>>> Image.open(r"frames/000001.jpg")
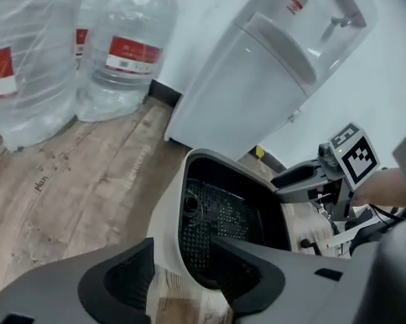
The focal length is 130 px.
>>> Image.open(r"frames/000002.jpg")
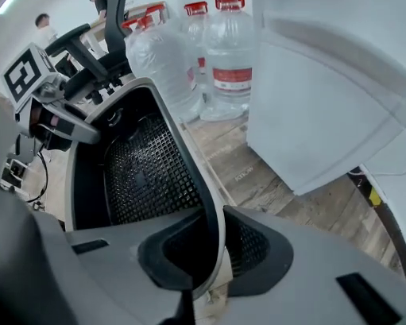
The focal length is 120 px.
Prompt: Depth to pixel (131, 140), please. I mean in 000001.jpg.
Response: 35.0 cm.

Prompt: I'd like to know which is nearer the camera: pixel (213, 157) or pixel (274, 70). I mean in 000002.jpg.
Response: Pixel (274, 70).

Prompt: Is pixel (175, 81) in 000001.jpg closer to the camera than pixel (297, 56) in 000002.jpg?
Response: Nope.

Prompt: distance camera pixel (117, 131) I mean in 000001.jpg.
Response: 33.5 cm.

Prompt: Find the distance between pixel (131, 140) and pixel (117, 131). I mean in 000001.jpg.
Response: 5.4 cm.

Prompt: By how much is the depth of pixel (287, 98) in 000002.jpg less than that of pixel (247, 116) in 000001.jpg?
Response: 19.0 cm.

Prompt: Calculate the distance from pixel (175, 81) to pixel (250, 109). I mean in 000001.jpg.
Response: 36.3 cm.

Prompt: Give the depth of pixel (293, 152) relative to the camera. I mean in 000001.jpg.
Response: 79.2 cm.

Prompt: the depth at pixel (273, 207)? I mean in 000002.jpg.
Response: 37.0 cm.

